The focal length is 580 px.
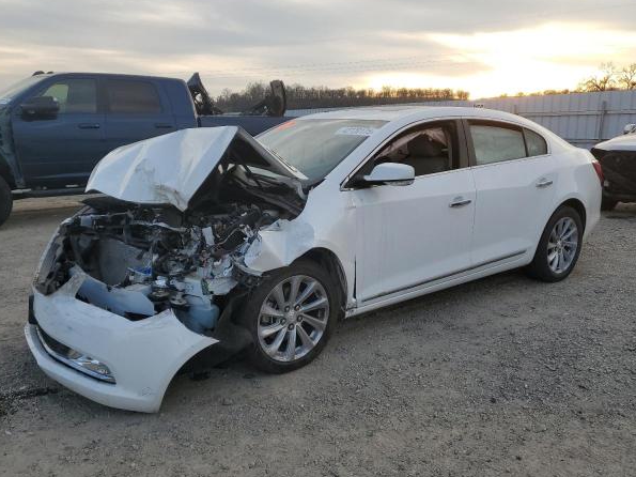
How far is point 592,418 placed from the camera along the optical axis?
3.19m

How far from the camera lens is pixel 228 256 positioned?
11.0ft

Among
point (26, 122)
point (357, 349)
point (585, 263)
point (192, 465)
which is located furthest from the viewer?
point (26, 122)

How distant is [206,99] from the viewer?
996 centimetres

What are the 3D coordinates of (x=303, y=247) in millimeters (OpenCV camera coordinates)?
(-92, 56, 3558)

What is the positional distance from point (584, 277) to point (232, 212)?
12.4ft

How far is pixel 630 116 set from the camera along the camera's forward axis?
1542 centimetres

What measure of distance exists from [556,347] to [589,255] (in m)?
2.96

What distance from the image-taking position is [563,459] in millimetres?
2817

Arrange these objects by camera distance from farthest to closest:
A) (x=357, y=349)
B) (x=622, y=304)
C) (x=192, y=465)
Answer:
(x=622, y=304) → (x=357, y=349) → (x=192, y=465)

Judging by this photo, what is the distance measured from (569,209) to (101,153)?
20.7ft

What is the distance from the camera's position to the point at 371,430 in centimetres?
305

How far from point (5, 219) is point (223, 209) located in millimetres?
5483

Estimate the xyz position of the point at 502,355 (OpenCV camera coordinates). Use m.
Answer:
(1.26, 0.80, 3.97)

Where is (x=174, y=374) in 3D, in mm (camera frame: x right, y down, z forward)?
(-756, 719, 3050)

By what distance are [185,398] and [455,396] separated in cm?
159

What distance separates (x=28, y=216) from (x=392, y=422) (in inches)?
318

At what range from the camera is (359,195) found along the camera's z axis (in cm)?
394

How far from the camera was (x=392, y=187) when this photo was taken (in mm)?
4093

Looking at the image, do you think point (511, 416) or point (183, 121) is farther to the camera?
point (183, 121)

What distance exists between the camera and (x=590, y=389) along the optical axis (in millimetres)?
3501

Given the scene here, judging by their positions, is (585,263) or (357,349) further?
(585,263)

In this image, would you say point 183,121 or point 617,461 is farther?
point 183,121
